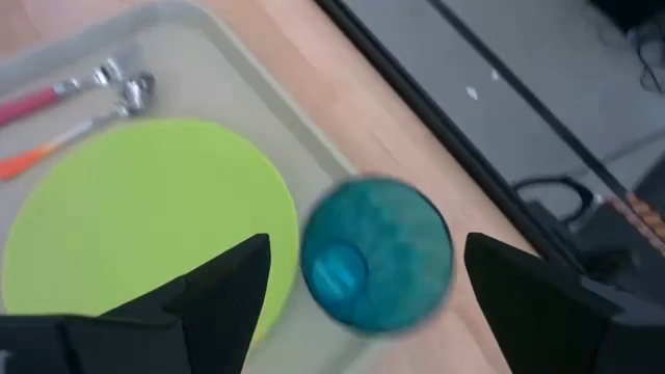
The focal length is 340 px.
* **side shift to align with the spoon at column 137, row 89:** left by 22.4 centimeters
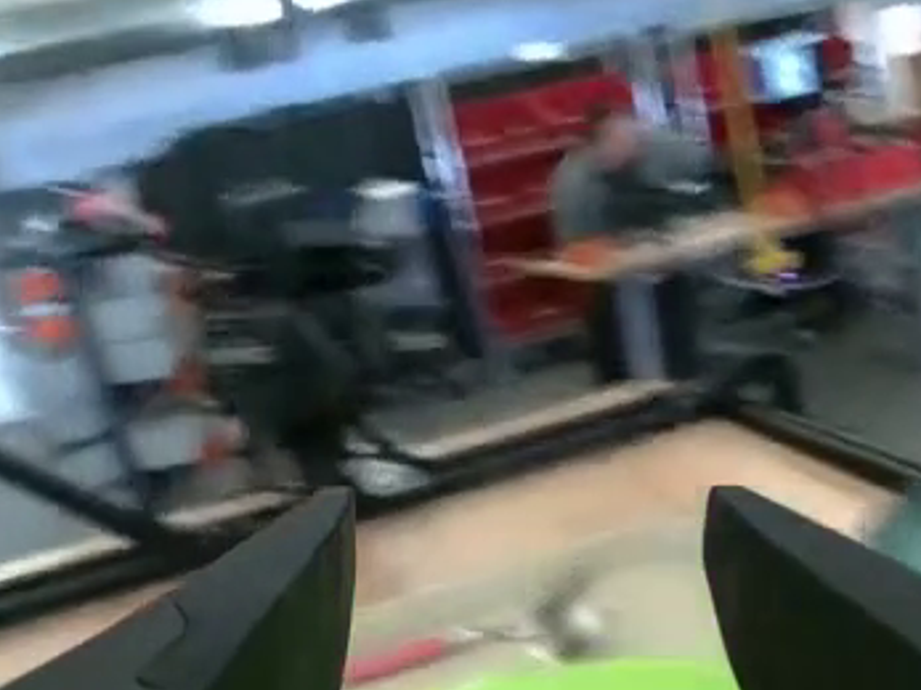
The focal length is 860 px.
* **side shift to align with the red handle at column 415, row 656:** left by 2.9 centimeters
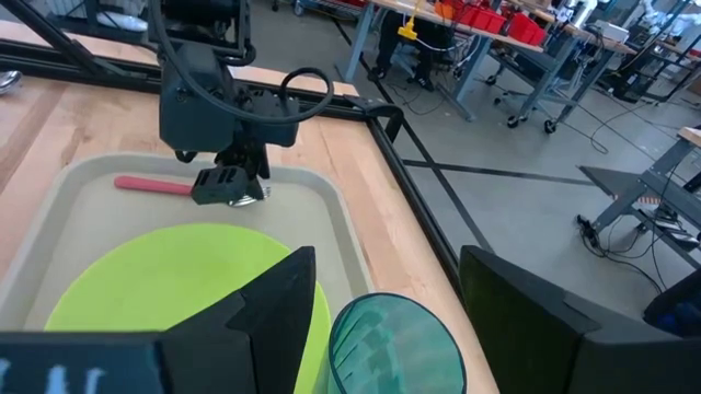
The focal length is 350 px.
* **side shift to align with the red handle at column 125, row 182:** left by 29.7 centimeters
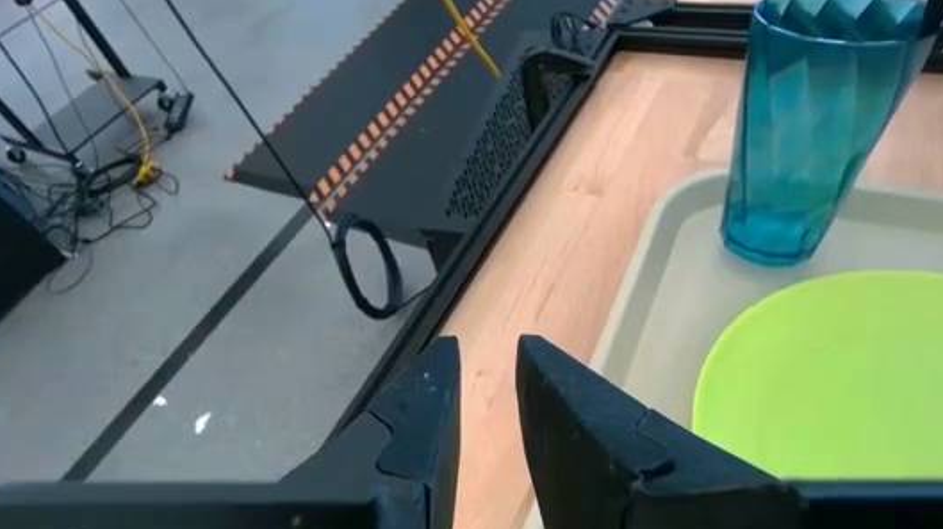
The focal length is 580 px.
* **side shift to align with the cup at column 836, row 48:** right by 18.7 centimeters
